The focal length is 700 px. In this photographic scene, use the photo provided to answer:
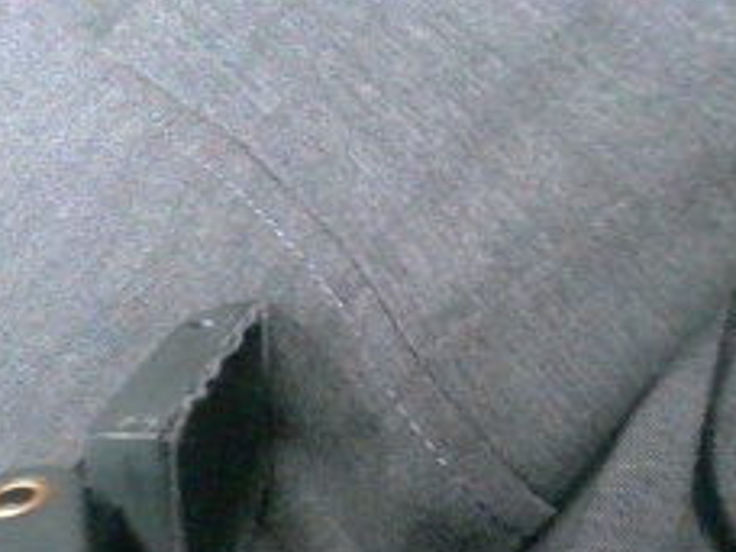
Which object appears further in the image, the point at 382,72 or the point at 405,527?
the point at 382,72

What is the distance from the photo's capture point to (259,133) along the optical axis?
12.7 centimetres

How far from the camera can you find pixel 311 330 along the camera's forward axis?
0.328 feet

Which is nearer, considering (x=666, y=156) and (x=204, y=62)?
(x=666, y=156)

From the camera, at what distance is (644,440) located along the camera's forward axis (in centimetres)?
7.6

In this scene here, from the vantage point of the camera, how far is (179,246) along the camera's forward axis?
0.129 meters

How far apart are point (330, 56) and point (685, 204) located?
69mm

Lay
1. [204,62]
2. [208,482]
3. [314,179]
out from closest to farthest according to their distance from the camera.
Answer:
[208,482]
[314,179]
[204,62]

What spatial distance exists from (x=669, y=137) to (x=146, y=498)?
7.0cm

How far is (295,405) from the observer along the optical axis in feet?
0.323

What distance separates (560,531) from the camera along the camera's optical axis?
0.256 ft

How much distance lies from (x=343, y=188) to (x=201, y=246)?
0.032 m

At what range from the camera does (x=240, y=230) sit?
120 mm

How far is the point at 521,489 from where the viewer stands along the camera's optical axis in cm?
8.0

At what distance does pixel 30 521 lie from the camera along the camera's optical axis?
0.063 meters

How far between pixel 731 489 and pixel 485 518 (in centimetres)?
2.9

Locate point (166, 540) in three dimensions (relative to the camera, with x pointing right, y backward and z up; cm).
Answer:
(-2.0, -7.0, -2.6)

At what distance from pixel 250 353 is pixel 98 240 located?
6.7 cm

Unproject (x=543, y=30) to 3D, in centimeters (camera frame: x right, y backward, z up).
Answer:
(2.5, -9.7, 3.4)

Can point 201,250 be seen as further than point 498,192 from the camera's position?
Yes

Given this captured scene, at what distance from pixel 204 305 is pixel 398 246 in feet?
0.134

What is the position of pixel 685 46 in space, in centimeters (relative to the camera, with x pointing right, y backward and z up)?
(3.9, -8.5, 2.8)

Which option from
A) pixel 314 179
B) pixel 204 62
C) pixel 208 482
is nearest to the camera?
pixel 208 482
